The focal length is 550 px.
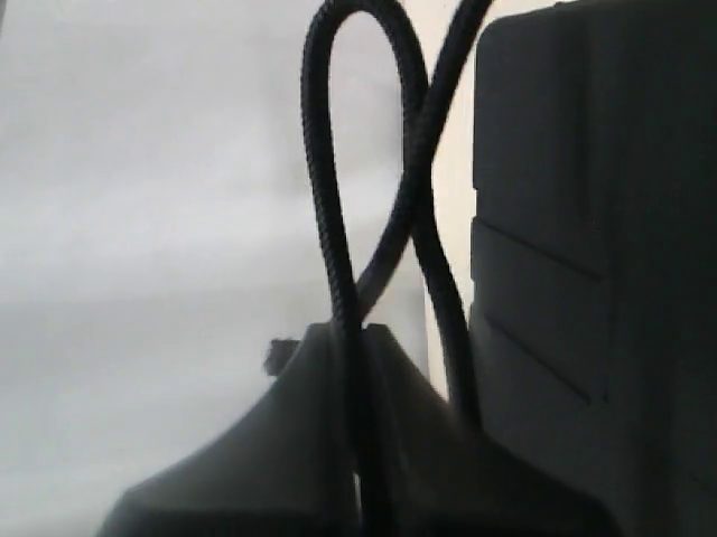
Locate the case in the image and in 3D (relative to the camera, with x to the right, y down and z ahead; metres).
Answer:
(582, 280), at (0.065, 0.011, 0.160)

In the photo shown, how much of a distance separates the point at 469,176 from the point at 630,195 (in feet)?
0.776

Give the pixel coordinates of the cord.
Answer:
[318, 201]

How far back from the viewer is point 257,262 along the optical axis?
44.5cm

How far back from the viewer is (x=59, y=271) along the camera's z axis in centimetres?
40.3

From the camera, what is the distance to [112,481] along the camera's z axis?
42.4cm

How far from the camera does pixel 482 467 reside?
6.3 centimetres

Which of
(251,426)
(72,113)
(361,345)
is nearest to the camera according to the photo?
(251,426)

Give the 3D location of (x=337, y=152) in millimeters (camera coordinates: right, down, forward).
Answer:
(-15, -76, 461)

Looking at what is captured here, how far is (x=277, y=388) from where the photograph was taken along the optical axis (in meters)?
0.087

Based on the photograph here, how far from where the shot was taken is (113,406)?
0.421m

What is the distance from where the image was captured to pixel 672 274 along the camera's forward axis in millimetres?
129

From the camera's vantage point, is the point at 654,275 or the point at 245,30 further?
the point at 245,30

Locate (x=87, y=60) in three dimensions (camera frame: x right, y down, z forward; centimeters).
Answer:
(-19.0, -12.9, 39.4)

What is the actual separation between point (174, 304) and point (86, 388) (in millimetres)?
86

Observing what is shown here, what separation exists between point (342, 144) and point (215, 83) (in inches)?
4.35

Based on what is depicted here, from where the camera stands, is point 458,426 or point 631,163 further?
point 631,163

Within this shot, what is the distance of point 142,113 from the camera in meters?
0.411

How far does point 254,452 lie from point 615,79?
0.125 metres
